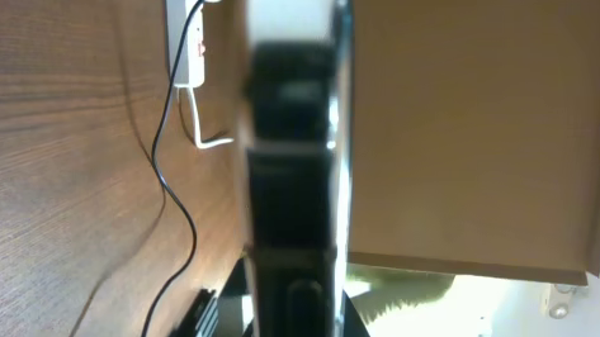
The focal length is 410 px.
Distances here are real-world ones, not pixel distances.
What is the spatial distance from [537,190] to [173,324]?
0.759 metres

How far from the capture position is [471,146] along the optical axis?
855mm

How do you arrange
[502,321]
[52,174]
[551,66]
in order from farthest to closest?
[502,321] > [551,66] > [52,174]

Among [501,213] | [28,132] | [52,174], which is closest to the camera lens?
[28,132]

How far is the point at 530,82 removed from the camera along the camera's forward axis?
0.810 metres

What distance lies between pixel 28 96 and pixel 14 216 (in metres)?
0.080

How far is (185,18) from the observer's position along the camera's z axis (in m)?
0.487

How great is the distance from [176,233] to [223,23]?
0.365m

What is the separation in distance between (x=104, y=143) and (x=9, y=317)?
0.512 feet

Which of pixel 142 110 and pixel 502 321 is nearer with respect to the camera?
pixel 142 110

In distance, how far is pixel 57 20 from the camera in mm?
308

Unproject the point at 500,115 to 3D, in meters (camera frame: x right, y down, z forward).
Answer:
(0.415, -0.109, 0.832)

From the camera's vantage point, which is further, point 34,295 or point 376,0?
point 376,0

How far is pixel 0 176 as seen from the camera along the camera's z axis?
26.3 cm

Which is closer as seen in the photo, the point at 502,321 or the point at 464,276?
the point at 464,276

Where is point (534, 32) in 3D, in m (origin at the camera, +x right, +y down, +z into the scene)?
(0.464, -0.270, 0.788)

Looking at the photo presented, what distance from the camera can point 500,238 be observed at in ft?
2.940

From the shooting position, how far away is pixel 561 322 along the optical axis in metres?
2.392

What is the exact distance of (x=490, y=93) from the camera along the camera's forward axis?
0.824 m

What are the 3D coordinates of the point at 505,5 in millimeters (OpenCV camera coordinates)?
(403, -320, 784)

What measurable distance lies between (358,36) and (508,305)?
223.0cm

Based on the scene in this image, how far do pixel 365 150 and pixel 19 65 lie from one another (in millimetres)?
696

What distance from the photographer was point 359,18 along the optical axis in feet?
2.696
